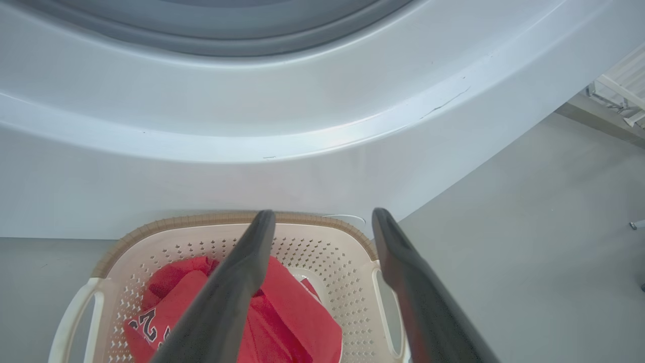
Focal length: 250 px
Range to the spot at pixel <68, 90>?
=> ~15.5 cm
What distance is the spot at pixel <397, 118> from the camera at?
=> ~21.2 cm
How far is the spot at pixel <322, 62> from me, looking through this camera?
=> ~17.0 cm
